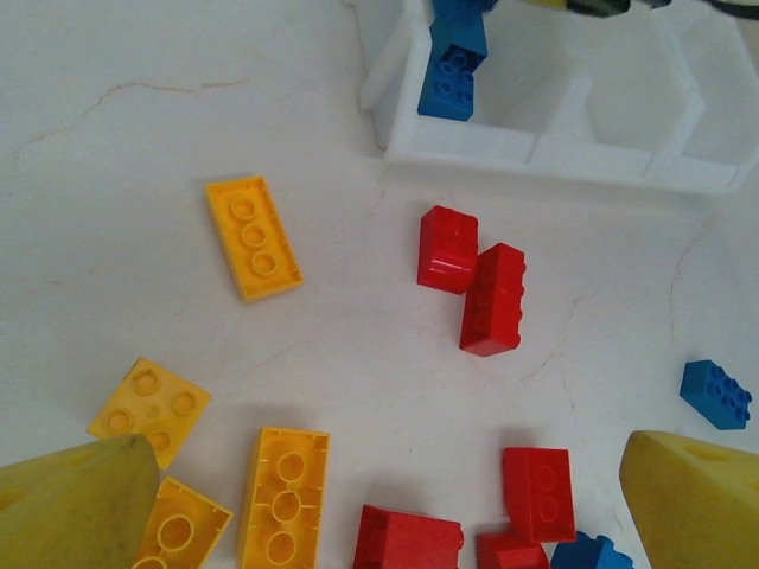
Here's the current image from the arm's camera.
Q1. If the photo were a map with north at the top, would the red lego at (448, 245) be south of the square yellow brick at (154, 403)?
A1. No.

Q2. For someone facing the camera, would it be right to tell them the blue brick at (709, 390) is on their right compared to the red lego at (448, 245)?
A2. No.

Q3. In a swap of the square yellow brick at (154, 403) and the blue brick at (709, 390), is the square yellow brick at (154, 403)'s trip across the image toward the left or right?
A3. Right.

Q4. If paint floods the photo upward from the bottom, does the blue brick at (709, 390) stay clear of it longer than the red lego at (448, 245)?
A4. No.

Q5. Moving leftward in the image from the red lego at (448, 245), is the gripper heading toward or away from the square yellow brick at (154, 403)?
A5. Toward.

